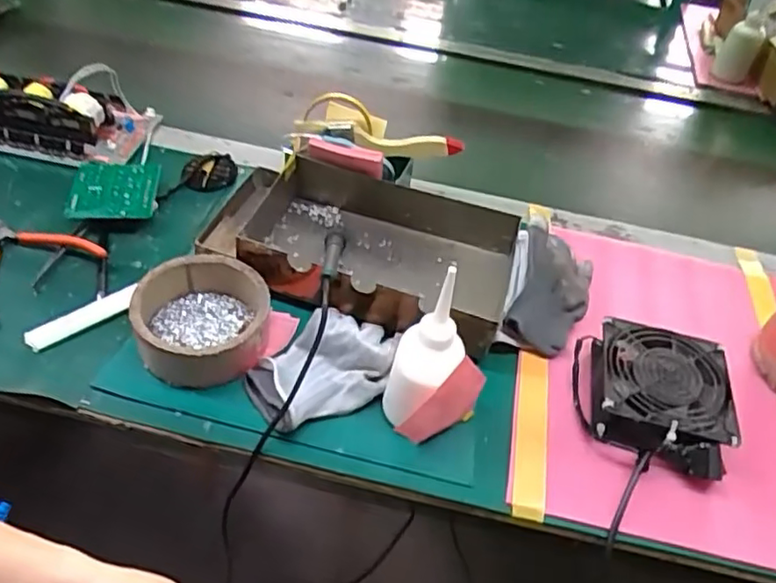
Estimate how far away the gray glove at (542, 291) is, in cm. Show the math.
Opposite edges: (564, 241), (535, 352)
Physical span ≈ 12.2 cm
Apparent span = √((564 − 535)² + (352 − 241)²) = 115 px
Focal length ≈ 630 px
Depth = focal length × physical span ÷ apparent span = 630 × 12.2 ÷ 115 = 66.8 cm
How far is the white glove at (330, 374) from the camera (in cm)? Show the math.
Opposite edges: (268, 423), (376, 324)
Physical span ≈ 13.6 cm
Apparent span = √((376 − 268)² + (423 − 324)²) = 147 px
Depth = focal length × physical span ÷ apparent span = 630 × 13.6 ÷ 147 = 58.3 cm
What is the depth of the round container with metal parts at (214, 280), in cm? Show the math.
Opposite edges: (128, 317), (269, 317)
Physical span ≈ 13.4 cm
Apparent span = 269 − 128 = 141 px
Depth = focal length × physical span ÷ apparent span = 630 × 13.4 ÷ 141 = 59.9 cm
